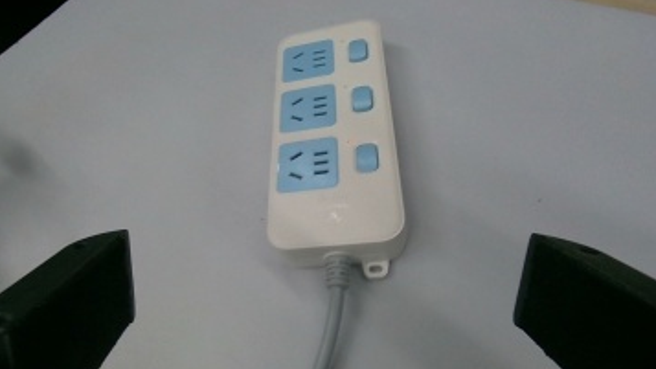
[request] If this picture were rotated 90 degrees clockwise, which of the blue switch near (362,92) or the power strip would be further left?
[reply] the power strip
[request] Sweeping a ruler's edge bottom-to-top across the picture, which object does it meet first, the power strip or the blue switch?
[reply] the power strip
